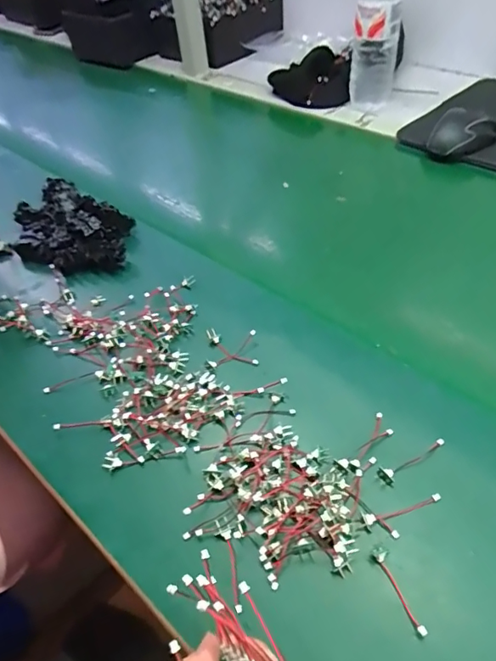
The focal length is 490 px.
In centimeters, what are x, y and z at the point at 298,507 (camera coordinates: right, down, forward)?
(3.8, 13.5, 36.1)

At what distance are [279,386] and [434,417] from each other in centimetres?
13.6

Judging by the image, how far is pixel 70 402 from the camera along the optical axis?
1.558 feet

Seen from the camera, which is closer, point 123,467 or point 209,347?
point 123,467

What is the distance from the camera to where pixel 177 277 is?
0.573 meters

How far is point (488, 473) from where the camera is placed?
37.6 cm

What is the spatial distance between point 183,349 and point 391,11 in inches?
26.33

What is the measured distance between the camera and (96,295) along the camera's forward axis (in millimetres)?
568

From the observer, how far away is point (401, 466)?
387 millimetres

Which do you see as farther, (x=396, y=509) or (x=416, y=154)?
(x=416, y=154)

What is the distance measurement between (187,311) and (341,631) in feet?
1.108

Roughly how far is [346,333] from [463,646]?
11.80 inches

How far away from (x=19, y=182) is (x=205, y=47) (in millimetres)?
514

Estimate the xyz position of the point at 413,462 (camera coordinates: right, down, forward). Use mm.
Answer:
(133, 107, 389)

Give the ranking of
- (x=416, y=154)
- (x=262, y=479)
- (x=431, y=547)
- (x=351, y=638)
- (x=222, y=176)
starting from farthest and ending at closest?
(x=222, y=176)
(x=416, y=154)
(x=262, y=479)
(x=431, y=547)
(x=351, y=638)

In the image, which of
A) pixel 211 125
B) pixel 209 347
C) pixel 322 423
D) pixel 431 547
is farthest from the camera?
pixel 211 125

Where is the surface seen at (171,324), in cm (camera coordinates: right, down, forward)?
(-8.0, -0.5, 51.8)

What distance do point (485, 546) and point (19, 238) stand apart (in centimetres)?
61.4

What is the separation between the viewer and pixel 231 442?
414 millimetres

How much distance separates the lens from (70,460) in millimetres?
424

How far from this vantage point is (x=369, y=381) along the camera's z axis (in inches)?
17.93

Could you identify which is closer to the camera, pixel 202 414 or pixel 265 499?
pixel 265 499

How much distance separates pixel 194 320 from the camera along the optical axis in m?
0.529
